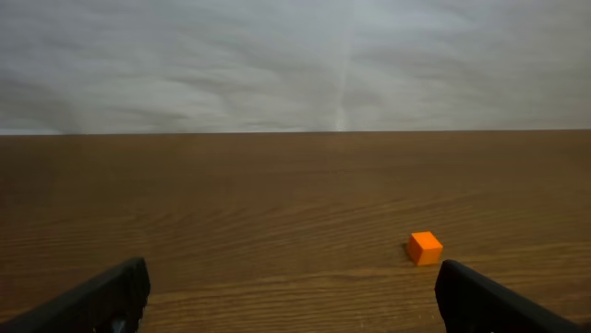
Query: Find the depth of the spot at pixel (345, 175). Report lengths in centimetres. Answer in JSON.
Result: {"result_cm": 51.2}
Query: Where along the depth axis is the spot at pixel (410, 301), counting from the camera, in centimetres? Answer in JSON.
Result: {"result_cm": 30.0}
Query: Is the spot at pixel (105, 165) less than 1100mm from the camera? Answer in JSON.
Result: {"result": true}
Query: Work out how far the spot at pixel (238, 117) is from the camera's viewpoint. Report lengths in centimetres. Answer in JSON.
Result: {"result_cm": 62.3}
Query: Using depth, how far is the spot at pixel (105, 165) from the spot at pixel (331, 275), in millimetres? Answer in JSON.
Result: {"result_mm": 398}
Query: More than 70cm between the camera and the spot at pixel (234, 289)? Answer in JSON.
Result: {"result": false}
